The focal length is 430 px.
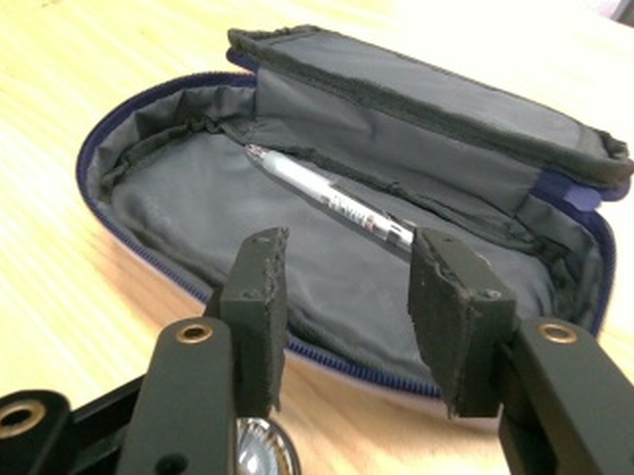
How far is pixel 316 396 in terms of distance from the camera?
170mm

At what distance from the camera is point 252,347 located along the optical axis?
0.07 metres

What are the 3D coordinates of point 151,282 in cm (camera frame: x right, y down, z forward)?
(-7.7, 2.1, 20.0)

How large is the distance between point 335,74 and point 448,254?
0.471ft

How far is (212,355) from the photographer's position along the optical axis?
0.211 ft

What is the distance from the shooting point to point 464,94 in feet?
0.74

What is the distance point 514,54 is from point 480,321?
295 millimetres

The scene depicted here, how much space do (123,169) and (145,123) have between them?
0.085 ft

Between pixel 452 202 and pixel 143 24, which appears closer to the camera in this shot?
pixel 452 202

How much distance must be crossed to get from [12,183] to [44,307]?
0.289 feet

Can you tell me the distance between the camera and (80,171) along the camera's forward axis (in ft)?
0.57

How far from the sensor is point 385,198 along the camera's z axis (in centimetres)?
21.6

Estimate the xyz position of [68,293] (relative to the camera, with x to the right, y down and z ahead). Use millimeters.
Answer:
(-114, 26, 197)

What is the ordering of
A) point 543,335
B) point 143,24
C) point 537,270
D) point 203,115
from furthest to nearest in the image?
point 143,24
point 203,115
point 537,270
point 543,335

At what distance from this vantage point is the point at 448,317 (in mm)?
81

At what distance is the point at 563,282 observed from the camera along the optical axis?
18.5 centimetres

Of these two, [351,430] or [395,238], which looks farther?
[395,238]

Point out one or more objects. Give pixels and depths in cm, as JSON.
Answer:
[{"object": "pen", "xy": [331, 202], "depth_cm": 21.2}]
